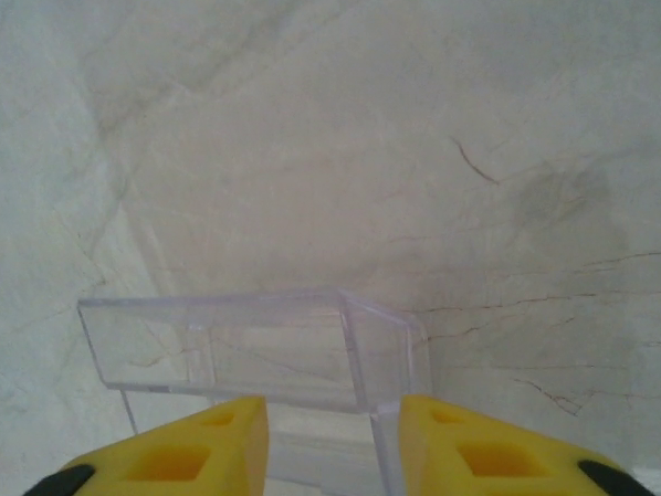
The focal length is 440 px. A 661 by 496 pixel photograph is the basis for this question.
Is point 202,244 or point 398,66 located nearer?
point 398,66

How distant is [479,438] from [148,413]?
0.209m

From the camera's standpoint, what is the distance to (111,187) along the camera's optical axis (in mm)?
227

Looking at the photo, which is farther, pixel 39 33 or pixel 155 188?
pixel 39 33

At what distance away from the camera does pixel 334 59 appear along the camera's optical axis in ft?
0.545

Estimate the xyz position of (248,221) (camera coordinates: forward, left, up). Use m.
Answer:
(0.190, 0.036, 0.012)

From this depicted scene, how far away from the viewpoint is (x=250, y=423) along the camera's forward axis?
0.249ft

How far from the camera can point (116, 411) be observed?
0.241 meters

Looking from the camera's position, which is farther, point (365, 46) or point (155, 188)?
point (155, 188)

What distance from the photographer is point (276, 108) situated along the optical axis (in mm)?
179

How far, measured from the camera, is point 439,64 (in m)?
0.150

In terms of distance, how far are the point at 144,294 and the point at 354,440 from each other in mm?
129

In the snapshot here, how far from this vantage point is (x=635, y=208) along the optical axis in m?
0.129

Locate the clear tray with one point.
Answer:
(254, 354)

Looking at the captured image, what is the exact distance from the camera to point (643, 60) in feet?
0.410

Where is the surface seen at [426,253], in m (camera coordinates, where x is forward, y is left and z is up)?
(0.157, -0.034, -0.002)

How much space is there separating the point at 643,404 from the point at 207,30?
21.6cm

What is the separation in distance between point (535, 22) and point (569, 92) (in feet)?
0.080
